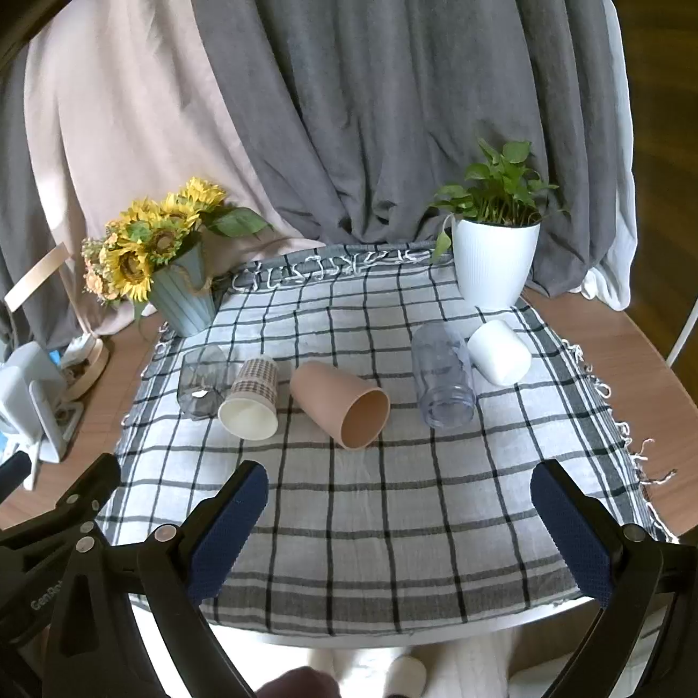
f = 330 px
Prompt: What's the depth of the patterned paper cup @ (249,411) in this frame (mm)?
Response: 355

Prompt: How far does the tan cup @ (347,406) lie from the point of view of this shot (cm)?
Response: 32.0

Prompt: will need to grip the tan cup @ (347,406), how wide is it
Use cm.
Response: 6.7

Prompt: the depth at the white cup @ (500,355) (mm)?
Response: 383

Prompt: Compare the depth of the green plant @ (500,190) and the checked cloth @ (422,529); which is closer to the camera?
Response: checked cloth

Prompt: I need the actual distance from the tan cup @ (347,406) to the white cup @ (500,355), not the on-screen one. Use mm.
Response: 189

